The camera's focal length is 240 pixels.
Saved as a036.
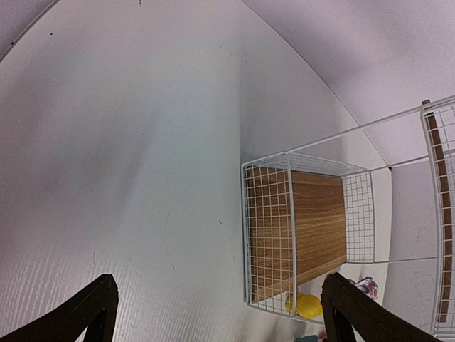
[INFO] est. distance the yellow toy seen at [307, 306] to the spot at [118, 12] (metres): 0.508
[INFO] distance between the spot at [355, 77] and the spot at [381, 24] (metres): 0.175
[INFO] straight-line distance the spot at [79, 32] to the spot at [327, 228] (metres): 0.510
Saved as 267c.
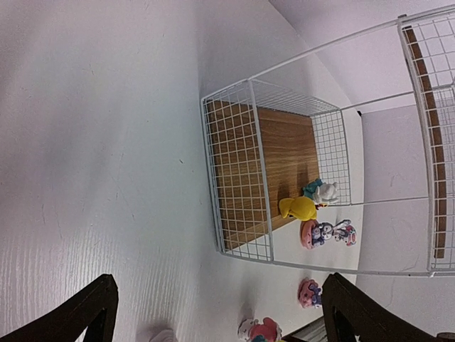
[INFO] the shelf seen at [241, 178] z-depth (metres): 0.321
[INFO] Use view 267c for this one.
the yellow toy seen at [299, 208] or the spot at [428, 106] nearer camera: spot at [428, 106]
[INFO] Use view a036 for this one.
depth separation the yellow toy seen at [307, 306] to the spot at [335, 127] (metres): 0.237
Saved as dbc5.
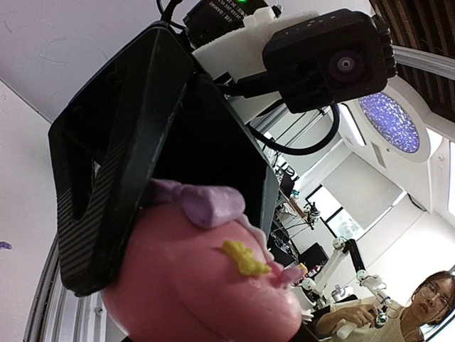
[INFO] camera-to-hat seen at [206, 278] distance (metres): 0.047
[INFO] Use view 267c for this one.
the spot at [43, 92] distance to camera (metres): 0.173
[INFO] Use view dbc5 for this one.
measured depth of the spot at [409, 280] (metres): 2.716
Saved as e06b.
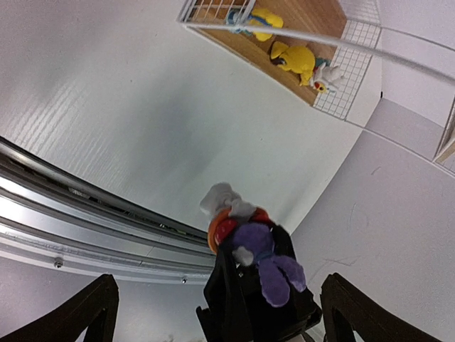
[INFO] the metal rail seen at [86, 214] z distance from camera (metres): 0.220
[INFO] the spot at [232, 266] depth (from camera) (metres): 0.155
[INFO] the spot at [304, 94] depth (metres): 0.373
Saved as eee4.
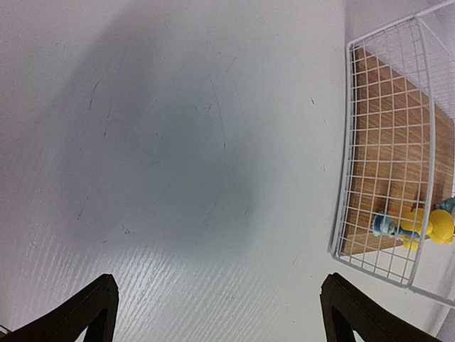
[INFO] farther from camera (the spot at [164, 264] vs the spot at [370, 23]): spot at [370, 23]
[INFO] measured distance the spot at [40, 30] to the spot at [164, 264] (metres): 0.177
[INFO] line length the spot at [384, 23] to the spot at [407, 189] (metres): 0.204
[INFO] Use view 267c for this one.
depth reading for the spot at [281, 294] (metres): 0.389
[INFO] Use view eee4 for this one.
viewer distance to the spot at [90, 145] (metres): 0.128
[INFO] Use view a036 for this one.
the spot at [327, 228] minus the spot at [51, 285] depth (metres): 0.256
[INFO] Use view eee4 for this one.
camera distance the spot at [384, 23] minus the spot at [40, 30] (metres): 0.105
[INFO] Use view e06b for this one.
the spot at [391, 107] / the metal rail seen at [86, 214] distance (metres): 1.020
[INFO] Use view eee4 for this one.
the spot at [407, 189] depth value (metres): 0.211
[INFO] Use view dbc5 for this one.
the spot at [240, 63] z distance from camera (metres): 0.113
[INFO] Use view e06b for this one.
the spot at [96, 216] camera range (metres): 0.230
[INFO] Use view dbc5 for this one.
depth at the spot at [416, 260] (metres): 2.819
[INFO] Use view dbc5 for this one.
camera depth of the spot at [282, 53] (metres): 0.086
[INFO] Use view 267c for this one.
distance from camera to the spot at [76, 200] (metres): 0.191
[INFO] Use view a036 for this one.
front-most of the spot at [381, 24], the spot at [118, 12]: spot at [118, 12]
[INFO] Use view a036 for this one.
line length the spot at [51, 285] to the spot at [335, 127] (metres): 0.628
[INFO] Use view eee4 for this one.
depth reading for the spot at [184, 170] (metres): 0.147
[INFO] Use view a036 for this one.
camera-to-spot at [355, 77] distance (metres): 0.544
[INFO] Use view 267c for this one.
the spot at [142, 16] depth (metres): 0.247
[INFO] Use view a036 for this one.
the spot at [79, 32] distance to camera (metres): 0.226
